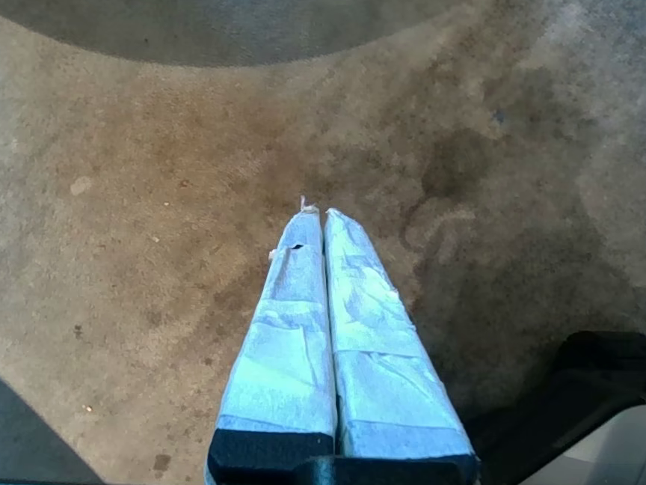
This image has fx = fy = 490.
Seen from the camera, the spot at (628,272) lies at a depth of 59.6 cm.
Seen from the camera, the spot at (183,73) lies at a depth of 55.2 cm.
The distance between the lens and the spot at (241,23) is 55.6 cm.
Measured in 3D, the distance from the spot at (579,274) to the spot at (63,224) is 60.9 cm.
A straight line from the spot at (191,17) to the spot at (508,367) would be 55.3 cm long.
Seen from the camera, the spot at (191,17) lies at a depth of 55.1 cm.
